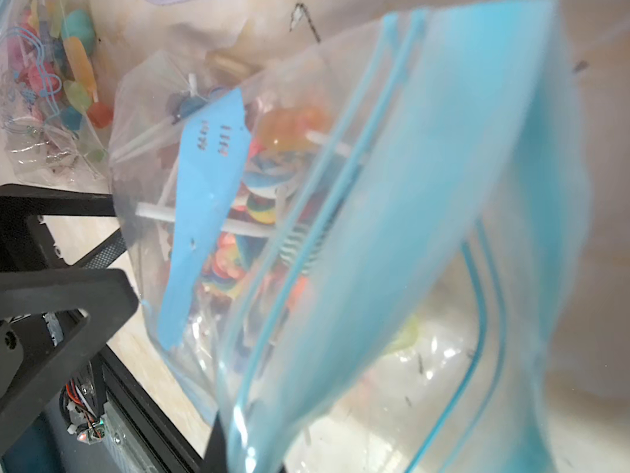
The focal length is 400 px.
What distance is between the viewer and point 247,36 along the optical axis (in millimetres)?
132

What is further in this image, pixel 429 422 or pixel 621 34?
pixel 429 422

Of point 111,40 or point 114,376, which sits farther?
point 114,376

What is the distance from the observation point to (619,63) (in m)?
0.082

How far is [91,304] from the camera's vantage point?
0.121 metres

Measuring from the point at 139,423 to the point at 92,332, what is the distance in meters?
0.227

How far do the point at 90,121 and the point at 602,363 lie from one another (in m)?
0.245

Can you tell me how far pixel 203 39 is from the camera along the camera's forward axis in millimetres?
146

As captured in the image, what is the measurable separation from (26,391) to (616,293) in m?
0.161

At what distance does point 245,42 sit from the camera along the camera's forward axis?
13.4cm

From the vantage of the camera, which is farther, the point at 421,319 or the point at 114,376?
the point at 114,376

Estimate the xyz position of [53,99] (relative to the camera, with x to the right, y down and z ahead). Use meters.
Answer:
(-0.159, -0.078, 0.211)

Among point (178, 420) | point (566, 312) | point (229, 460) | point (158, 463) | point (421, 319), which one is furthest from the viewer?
point (158, 463)

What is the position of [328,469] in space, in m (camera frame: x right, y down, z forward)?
(0.003, 0.088, 0.173)

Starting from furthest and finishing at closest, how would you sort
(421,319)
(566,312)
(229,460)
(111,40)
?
1. (111,40)
2. (421,319)
3. (566,312)
4. (229,460)

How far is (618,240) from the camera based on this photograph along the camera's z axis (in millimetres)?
91

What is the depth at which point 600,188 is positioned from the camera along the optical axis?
0.090 m

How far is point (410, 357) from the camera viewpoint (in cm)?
13.2

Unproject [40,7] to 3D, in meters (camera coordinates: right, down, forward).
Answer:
(-0.164, -0.128, 0.202)

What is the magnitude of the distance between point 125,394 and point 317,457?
0.704ft

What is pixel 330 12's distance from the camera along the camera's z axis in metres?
0.111

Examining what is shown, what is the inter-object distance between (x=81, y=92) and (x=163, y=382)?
18.2cm

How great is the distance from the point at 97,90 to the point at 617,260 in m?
0.239
